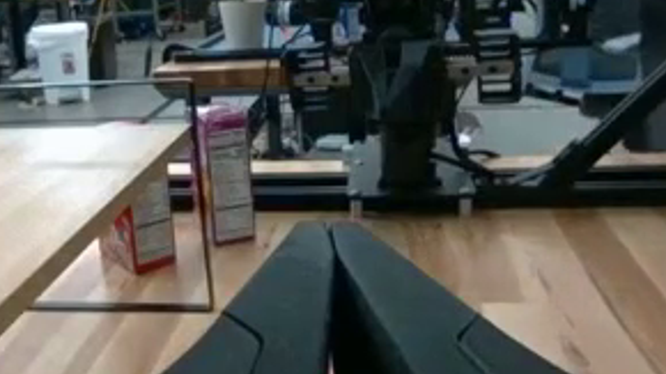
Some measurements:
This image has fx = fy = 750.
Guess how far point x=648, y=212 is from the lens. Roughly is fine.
Roughly 75 centimeters from the viewpoint.
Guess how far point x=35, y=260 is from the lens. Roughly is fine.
Roughly 30 centimeters from the viewpoint.
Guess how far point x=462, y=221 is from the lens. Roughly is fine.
Roughly 74 centimeters from the viewpoint.
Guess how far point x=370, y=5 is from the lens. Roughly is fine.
Roughly 59 centimeters from the viewpoint.
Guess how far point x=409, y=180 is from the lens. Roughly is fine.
Roughly 77 centimeters from the viewpoint.
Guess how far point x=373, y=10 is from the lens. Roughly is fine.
Roughly 59 centimeters from the viewpoint.
